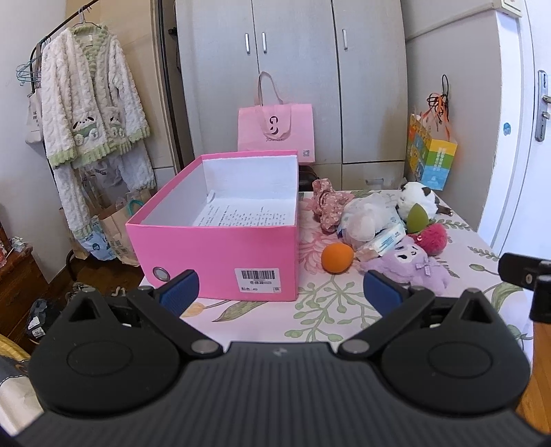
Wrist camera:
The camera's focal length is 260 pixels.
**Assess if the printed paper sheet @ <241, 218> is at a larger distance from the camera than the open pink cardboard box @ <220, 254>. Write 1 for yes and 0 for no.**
1

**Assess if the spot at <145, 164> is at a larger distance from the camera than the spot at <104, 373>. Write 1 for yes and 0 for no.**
1

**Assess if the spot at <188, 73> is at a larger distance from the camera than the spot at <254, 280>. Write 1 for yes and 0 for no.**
1

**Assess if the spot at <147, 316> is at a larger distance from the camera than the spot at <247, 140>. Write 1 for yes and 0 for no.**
0

